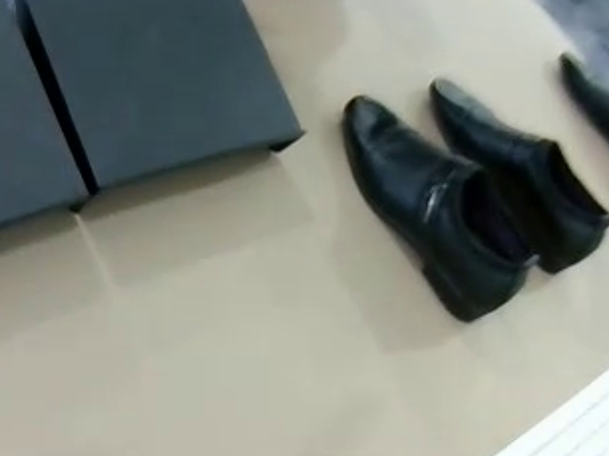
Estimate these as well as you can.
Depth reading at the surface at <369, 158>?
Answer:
29.5 inches.
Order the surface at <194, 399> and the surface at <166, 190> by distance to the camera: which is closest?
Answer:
The surface at <194, 399>.
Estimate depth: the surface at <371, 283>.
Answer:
27.5 inches.
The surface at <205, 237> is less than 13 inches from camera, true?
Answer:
No.
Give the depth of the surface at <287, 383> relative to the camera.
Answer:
23.9 inches.
